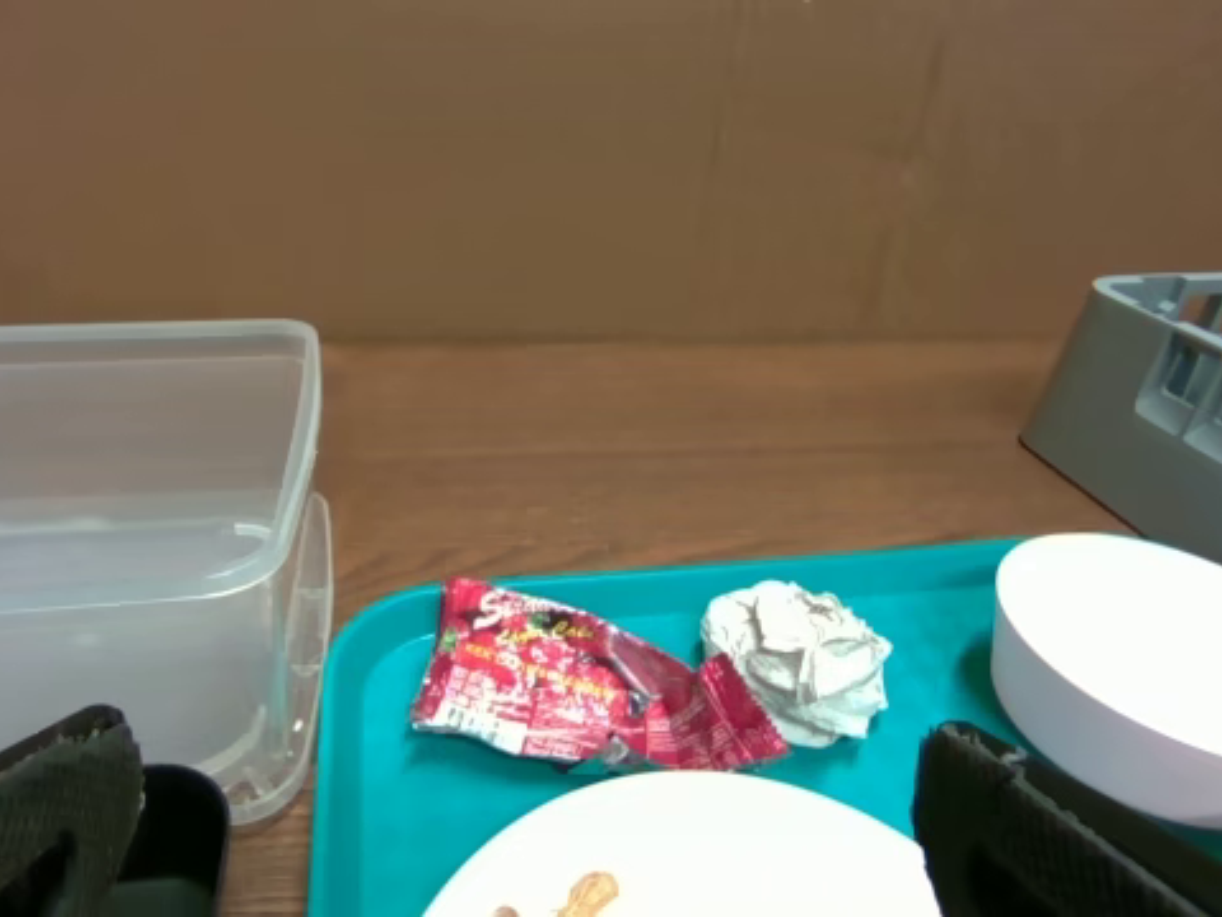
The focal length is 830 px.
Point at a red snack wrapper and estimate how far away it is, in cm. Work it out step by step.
Pixel: (553, 686)
Opposite edges: (435, 651), (785, 744)
Size in the image = √((785 - 435)² + (744 - 651)²) = 362 px
Real size ≈ 12.6 cm
Distance = focal length × real size / size in the image = 830 × 12.6 / 362 = 28.9 cm
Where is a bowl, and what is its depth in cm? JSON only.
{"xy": [1164, 663], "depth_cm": 28.3}
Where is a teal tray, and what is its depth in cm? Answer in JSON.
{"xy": [421, 793], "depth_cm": 28.2}
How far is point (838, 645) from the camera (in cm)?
29.5
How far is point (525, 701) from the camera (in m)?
0.299
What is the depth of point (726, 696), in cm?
28.4
